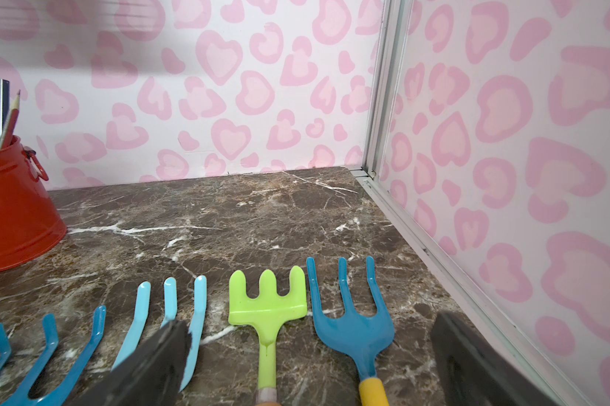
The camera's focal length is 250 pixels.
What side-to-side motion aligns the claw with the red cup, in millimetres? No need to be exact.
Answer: left by 319
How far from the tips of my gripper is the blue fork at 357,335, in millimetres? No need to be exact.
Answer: 139
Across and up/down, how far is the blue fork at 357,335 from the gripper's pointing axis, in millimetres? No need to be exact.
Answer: right by 40 and down by 108
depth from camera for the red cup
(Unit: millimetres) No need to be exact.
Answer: 275
